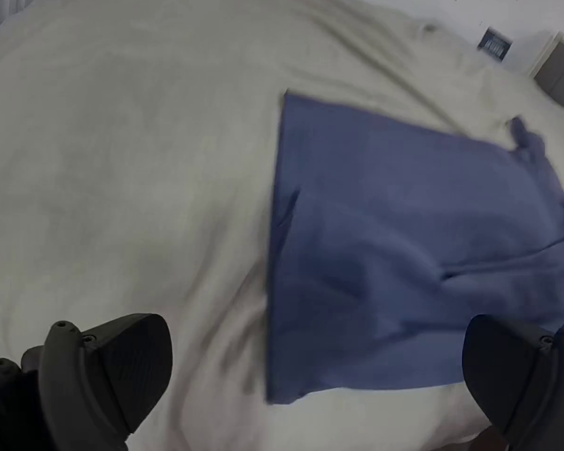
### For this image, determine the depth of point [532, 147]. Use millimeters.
360 mm.

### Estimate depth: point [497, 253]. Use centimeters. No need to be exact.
Its depth is about 23 cm.

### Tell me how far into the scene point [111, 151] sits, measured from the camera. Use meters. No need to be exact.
Its depth is about 0.21 m.

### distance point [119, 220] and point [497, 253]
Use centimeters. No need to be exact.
About 36 cm apart.

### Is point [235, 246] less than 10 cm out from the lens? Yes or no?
No

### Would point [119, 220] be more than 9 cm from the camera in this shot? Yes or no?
Yes

